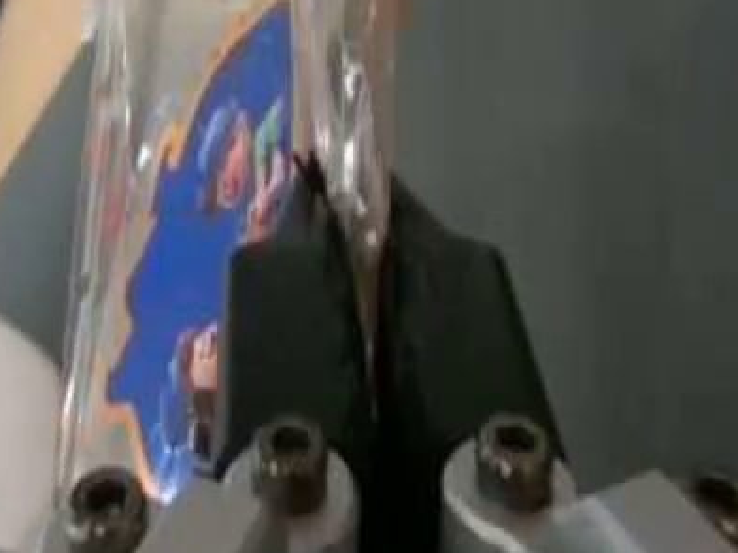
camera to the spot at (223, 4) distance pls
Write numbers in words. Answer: One hundred sixty-five millimetres
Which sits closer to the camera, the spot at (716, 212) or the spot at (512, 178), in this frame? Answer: The spot at (716, 212)
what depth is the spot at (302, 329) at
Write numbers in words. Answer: One hundred ten millimetres
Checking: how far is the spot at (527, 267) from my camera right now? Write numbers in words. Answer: Two hundred two millimetres
